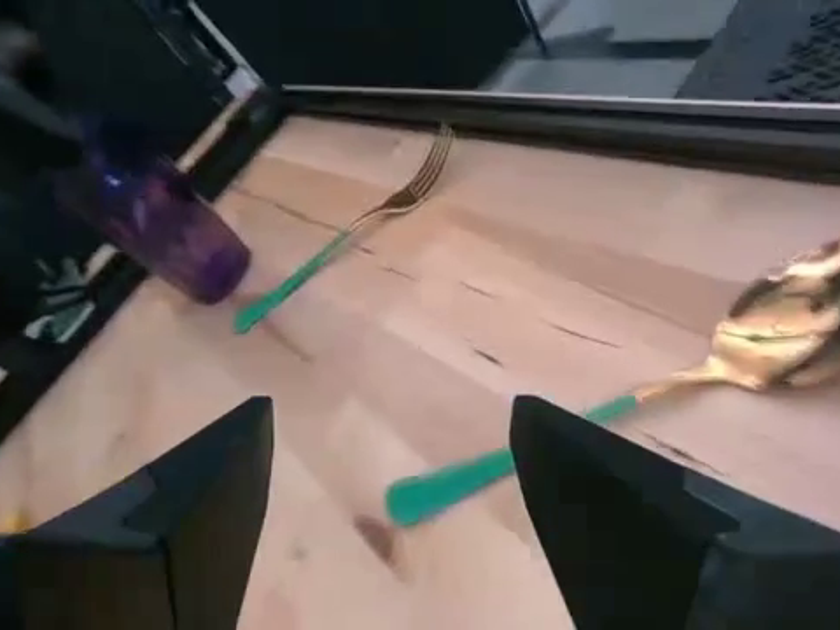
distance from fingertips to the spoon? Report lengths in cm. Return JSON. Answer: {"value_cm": 15.1}
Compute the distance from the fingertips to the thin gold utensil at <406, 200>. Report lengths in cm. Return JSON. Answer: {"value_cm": 29.0}
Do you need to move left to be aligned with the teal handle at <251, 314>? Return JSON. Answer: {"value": true}
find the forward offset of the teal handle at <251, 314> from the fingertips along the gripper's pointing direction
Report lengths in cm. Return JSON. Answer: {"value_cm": 29.6}
